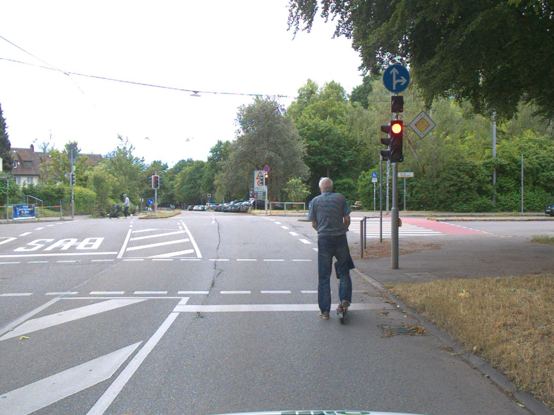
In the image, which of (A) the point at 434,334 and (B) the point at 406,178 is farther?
(B) the point at 406,178

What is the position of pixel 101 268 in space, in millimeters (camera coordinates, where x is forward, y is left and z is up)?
(12478, 3856, -1277)

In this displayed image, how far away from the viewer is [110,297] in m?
8.78

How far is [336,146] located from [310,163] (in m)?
3.75

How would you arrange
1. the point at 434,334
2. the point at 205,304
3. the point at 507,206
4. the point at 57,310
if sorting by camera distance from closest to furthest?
the point at 434,334 → the point at 57,310 → the point at 205,304 → the point at 507,206

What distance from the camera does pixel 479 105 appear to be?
2017 cm

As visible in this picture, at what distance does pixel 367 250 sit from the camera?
1643 cm

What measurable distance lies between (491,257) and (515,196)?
31.9m

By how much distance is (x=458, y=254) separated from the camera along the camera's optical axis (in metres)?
14.6

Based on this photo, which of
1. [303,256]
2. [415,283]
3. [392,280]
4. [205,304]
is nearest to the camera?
[205,304]

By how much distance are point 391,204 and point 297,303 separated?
3662cm

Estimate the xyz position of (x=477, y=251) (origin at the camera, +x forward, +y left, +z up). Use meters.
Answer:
(15.27, -5.54, -1.15)

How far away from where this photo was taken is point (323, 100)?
7950cm

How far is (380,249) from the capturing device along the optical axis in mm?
16964

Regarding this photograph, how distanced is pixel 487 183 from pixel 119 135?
3867 cm

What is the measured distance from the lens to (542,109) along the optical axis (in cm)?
1804

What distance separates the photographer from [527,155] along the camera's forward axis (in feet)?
140

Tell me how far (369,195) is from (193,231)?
26.7 metres

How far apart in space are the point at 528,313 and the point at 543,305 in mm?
335

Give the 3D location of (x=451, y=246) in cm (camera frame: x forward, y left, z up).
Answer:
(1713, -541, -114)

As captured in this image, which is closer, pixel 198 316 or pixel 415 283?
pixel 198 316

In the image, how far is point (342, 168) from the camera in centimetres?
6266

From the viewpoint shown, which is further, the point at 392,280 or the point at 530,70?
the point at 530,70
